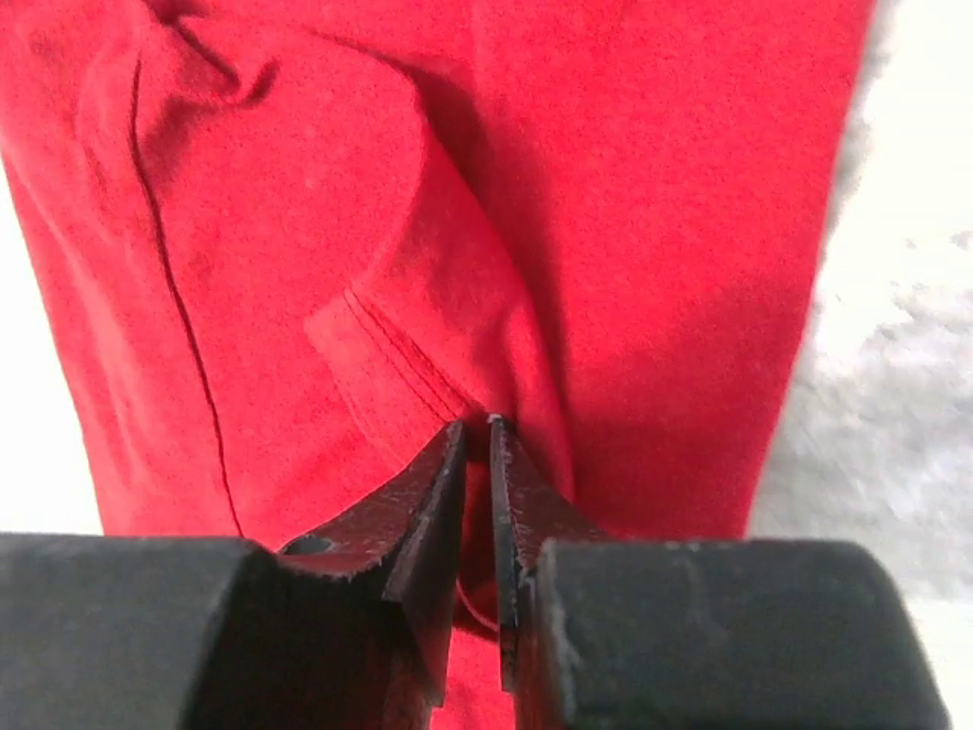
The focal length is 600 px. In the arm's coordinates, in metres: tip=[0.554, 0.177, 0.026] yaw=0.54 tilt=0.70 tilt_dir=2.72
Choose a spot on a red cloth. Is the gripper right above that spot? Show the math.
Red cloth: pixel (329, 228)
Spot straight below the gripper: (477, 436)
Gap right in the image: about -0.041 m
Gap up in the image: about 0.049 m
Image right, in the arm's axes = (cos(yaw), sin(yaw)) = (cos(0.54), sin(0.54)) = (0.858, 0.514)
Image up, in the arm's axes = (-sin(yaw), cos(yaw)) = (-0.514, 0.858)
Move = gap right * image right + gap up * image up = -0.041 * (0.858, 0.514) + 0.049 * (-0.514, 0.858) = (-0.060, 0.021) m
New position = tip + move = (0.554, 0.177) + (-0.060, 0.021) = (0.494, 0.198) m
Distance to move = sqrt((-0.060)^2 + 0.021^2) = 0.064 m
Lined up (within 0.02 m)? 0.064 >= 0.02, so no
